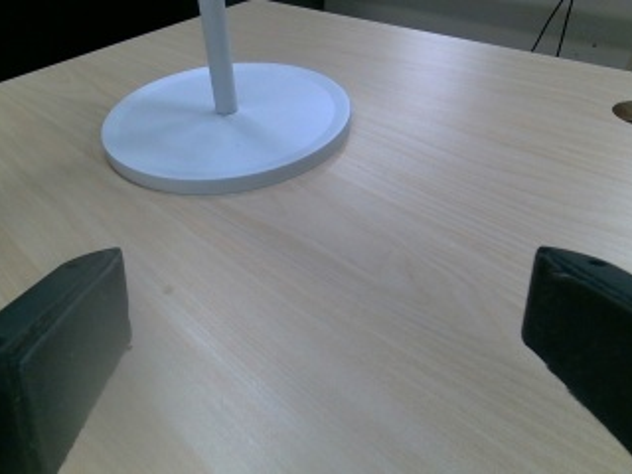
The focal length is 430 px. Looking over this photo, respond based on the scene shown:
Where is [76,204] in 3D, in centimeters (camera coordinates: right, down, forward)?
(-16.6, -2.3, 28.4)

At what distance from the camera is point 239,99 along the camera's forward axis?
374 millimetres

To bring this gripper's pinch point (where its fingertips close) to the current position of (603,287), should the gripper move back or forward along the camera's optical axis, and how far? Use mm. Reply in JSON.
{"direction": "back", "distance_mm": 37}

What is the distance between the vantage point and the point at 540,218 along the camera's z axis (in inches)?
10.57

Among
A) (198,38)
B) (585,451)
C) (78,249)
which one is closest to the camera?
(585,451)

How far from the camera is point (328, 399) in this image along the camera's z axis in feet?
0.60

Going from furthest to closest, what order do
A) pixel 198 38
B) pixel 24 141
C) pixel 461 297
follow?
pixel 198 38 → pixel 24 141 → pixel 461 297

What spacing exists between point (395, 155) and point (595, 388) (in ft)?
0.86

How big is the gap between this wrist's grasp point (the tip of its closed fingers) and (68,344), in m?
0.06

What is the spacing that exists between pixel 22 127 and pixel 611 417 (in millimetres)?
454

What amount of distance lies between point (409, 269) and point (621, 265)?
0.11 metres

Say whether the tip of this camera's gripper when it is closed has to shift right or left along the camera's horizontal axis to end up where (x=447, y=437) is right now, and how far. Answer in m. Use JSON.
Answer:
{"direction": "right", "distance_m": 0.050}

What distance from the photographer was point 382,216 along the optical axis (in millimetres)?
271

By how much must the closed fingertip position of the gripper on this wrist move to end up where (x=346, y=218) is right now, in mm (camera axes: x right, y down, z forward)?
(18, -18, 158)

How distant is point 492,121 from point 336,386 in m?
0.27

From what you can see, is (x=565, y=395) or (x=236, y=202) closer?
(x=565, y=395)

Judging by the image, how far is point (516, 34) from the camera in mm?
1332

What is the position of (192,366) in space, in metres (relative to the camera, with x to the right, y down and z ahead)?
(-0.057, 0.059, 0.193)

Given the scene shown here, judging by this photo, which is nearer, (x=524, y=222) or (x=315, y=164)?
(x=524, y=222)

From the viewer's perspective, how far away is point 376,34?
521 millimetres

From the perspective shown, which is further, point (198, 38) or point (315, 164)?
point (198, 38)

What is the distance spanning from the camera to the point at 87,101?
408mm

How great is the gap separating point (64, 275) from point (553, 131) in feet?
1.20

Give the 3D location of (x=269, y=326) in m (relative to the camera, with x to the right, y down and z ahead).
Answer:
(-0.023, 0.044, 0.210)

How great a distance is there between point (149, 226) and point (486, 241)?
0.670 feet

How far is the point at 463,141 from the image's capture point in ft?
1.10

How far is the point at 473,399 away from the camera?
0.600 ft
